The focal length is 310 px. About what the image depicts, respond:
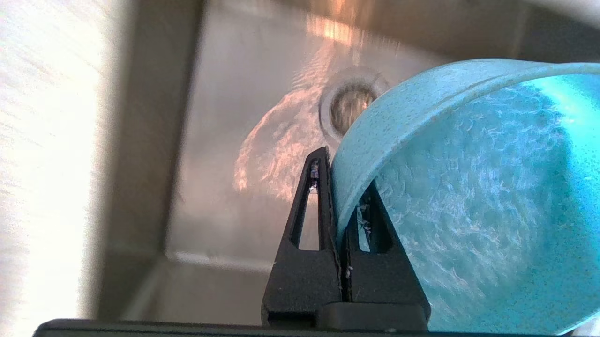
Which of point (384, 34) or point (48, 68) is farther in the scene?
point (384, 34)

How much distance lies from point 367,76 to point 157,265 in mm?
387

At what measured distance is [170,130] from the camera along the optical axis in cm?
36.7

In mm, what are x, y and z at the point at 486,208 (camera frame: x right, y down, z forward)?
(100, 19, 163)

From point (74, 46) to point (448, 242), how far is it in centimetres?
24.6

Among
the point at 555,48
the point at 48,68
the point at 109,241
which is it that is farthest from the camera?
the point at 555,48

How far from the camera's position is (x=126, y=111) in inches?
9.05

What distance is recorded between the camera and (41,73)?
0.601 feet

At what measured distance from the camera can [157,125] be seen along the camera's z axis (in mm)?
314

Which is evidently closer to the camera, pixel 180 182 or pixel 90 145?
pixel 90 145

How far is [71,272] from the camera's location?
222 millimetres

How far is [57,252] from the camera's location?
217 mm

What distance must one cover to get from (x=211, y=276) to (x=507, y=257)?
37.6 centimetres

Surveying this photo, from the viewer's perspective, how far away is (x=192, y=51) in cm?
39.1

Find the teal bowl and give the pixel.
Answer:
(468, 211)

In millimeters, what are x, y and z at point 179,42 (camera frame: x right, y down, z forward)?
(-134, -145, 338)

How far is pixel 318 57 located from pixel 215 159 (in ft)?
0.66

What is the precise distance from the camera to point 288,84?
424 millimetres
